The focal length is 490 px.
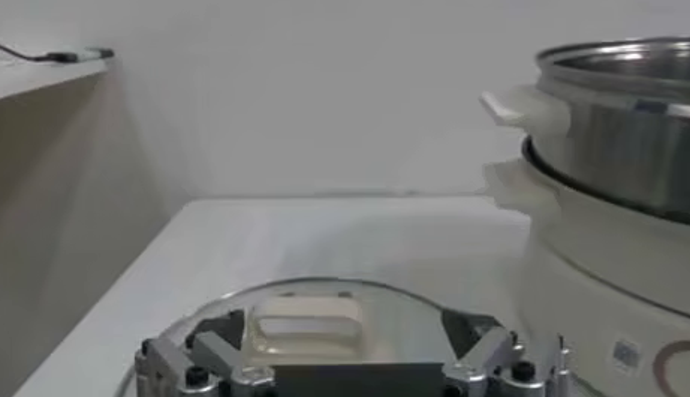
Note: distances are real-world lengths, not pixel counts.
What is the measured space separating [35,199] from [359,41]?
0.56 m

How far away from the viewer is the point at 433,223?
621 millimetres

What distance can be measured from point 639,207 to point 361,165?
445mm

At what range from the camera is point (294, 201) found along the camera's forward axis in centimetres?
70.4

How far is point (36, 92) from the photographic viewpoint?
2.248ft

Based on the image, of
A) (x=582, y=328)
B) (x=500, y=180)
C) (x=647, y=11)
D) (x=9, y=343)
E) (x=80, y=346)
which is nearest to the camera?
(x=582, y=328)

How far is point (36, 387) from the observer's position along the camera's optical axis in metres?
0.37

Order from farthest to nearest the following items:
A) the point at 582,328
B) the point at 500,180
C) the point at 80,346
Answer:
the point at 80,346
the point at 500,180
the point at 582,328

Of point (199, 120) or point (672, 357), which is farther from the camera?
point (199, 120)

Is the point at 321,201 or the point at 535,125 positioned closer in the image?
the point at 535,125

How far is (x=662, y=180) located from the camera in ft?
0.89

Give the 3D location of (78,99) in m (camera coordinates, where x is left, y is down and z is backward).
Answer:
(0.385, -0.143, -0.688)

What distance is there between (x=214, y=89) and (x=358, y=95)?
19.9 centimetres

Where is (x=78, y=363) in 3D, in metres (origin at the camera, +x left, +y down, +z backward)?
(0.223, 0.138, -0.397)

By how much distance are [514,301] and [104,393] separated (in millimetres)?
357

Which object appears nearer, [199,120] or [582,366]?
[582,366]

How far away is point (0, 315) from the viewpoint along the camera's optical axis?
2.740 ft

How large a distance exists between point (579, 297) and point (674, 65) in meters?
0.25

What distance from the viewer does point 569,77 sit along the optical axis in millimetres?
311

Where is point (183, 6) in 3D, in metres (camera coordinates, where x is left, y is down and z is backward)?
(0.213, -0.252, -0.637)

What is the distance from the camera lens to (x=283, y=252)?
566 millimetres

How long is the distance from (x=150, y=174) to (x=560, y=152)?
586mm

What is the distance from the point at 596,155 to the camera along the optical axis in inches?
11.87
